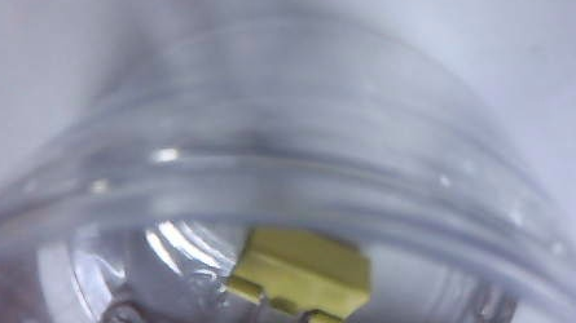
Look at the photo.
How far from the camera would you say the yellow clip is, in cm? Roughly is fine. That's 11 cm.
